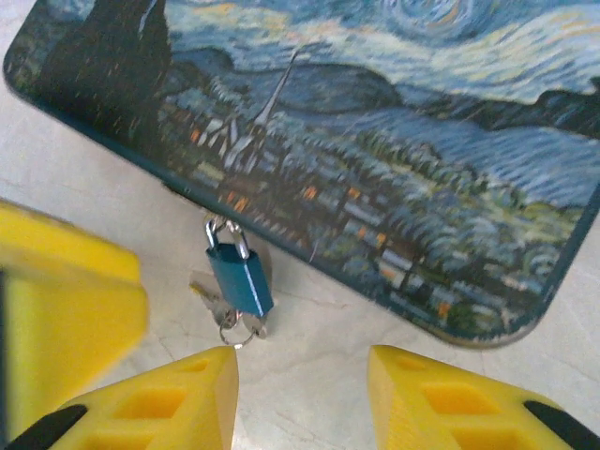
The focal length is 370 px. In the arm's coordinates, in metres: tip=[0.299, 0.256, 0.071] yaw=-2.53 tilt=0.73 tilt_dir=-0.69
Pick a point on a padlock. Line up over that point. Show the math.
Padlock: at (239, 277)
Where the gripper would land: (336, 345)
Offset right in the picture ≈ -0.030 m
Offset up in the picture ≈ 0.026 m
Picture right, in the arm's axes = (cos(yaw), sin(yaw)) = (cos(-2.53), sin(-2.53)) = (-0.819, -0.574)
Picture up, in the arm's axes = (-sin(yaw), cos(yaw)) = (0.574, -0.819)
Move = offset right · picture right + offset up · picture up = -0.030 · (-0.819, -0.574) + 0.026 · (0.574, -0.819) = (0.039, -0.004) m
Goal = tip + move = (0.299, 0.256) + (0.039, -0.004) = (0.338, 0.252) m
Length of the move = √(0.039² + (-0.004)²) = 0.039 m
Lined up before the move (within 0.02 m)? 0.039 ≥ 0.02, so no
